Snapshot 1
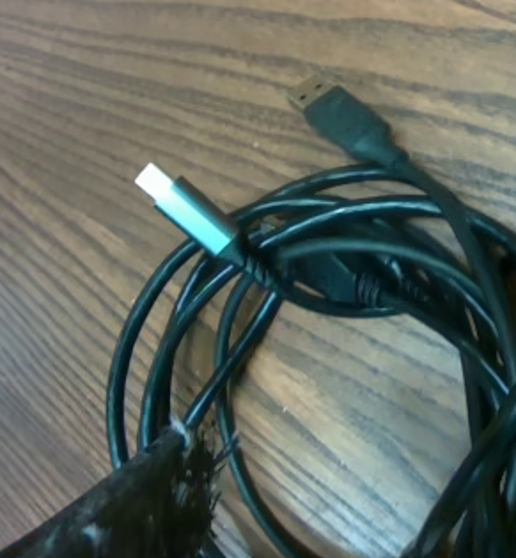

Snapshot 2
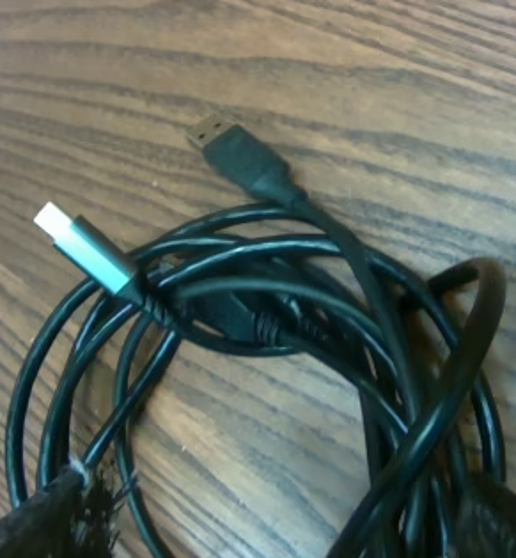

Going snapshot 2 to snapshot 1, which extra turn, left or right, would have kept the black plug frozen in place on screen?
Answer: right
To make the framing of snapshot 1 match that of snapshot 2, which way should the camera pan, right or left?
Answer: right
